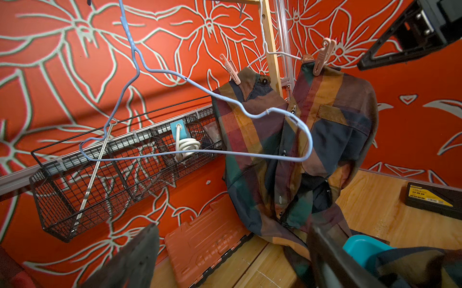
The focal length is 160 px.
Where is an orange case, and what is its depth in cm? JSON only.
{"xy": [204, 241], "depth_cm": 48.6}
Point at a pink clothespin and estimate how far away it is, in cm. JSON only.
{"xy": [230, 66], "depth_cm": 39.9}
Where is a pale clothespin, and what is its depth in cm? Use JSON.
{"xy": [329, 43], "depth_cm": 26.2}
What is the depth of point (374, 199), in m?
0.532
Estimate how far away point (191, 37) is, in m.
0.542
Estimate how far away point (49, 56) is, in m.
0.359
